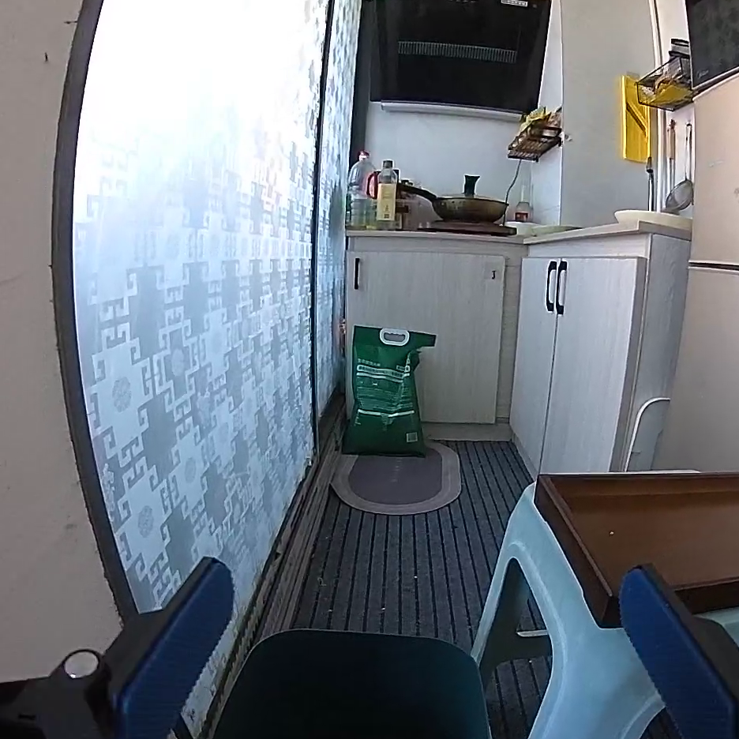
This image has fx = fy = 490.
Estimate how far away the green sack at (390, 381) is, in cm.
162.7
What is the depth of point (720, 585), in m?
0.261
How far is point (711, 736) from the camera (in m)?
0.060
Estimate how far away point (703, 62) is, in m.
0.530
